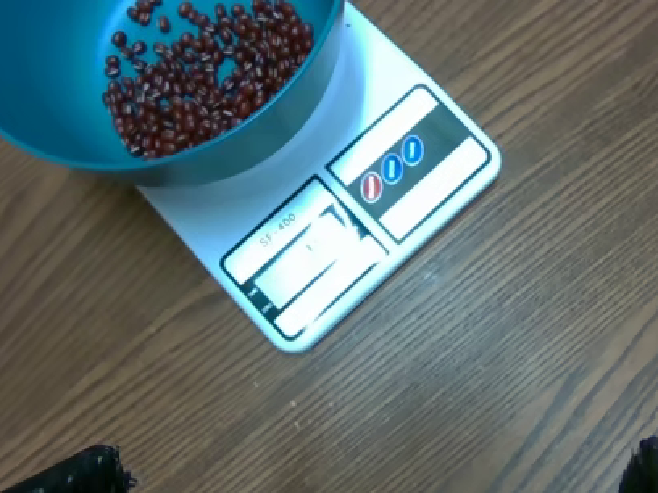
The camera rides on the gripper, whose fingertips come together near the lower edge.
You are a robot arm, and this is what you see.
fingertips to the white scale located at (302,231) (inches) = 7.3
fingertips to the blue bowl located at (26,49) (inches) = 10.2
